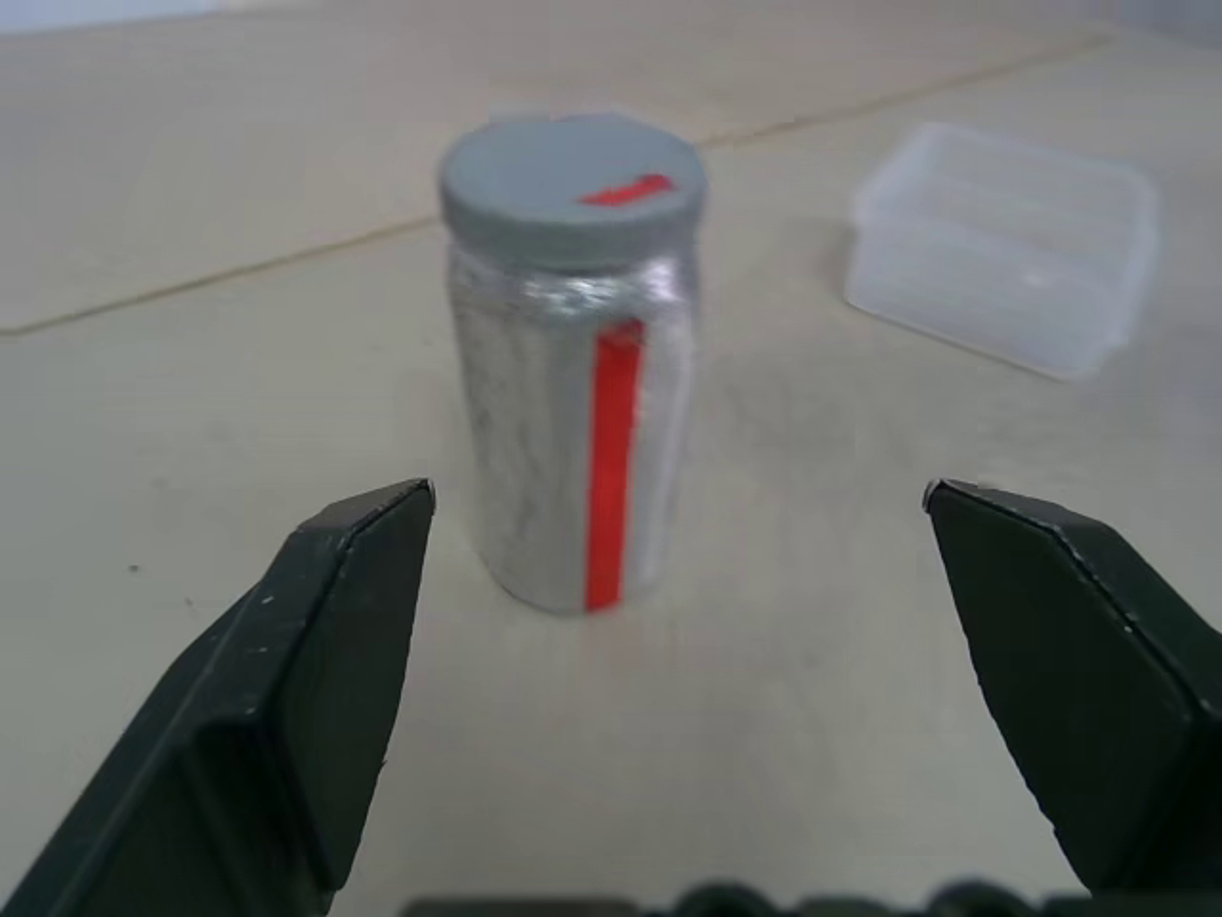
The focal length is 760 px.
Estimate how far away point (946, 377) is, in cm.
25.4
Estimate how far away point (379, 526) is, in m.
0.081
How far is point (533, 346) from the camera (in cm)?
12.7
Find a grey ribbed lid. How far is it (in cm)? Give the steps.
Position in the image: (592, 190)
Endpoints: (443, 202), (706, 182)
Span in the image = √((706 - 443)² + (202 - 182)²) = 264 px
True span ≈ 4.3 cm
Depth = focal length · true span / span in the image = 760 · 4.3 / 264 = 12.4 cm
